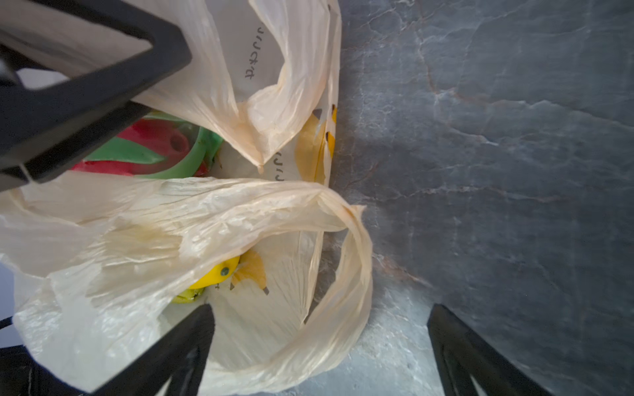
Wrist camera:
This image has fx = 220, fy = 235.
Q1. what's the forward distance to the red dragon fruit near (151, 151) from the fingertips along the gripper's pointing direction
(Unit: mm)
A1. 110 millimetres along the approach axis.

Q2. Which way and how far, horizontally and vertically, to line the fingers up with the red dragon fruit near (151, 151)? (Unit: mm)
A2. 131 millimetres to the left and 35 millimetres up to line up with the red dragon fruit near (151, 151).

